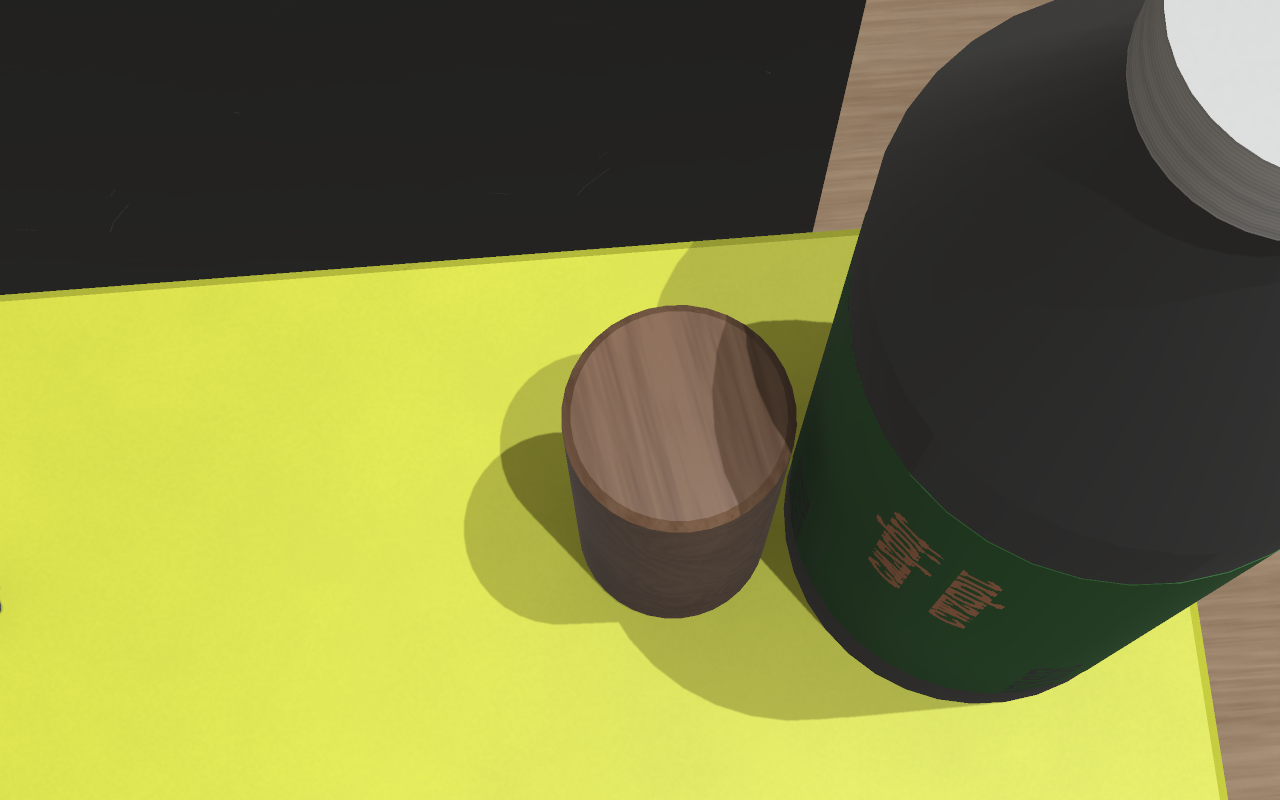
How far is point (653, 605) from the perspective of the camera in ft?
1.072

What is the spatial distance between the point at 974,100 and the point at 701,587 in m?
0.125

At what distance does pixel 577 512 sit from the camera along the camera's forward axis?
0.304m

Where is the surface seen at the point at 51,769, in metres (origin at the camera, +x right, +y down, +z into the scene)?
(-0.100, 0.063, 0.332)

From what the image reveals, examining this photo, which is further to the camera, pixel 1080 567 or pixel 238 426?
pixel 238 426

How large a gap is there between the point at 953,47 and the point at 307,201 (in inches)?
22.87

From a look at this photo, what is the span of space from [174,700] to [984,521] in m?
0.170

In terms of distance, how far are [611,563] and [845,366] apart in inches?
3.15

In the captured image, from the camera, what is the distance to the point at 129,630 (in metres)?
0.339

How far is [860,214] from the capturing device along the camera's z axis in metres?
1.283

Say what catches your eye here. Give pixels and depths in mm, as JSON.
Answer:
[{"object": "cylinder", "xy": [676, 456], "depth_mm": 269}]

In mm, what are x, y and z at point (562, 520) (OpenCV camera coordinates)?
(-14, 21, 344)

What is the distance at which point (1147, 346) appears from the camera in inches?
7.33

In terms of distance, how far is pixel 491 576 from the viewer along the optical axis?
1.119ft

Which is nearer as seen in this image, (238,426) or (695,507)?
(695,507)

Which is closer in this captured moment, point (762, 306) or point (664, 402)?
point (664, 402)

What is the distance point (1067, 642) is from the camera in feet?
0.876

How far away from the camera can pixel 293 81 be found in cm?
76.4
